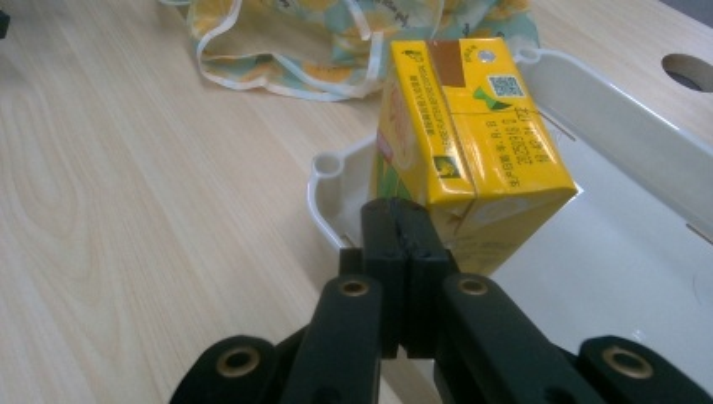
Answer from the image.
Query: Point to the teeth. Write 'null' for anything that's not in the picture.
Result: null
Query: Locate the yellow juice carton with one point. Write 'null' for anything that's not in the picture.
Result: column 466, row 133
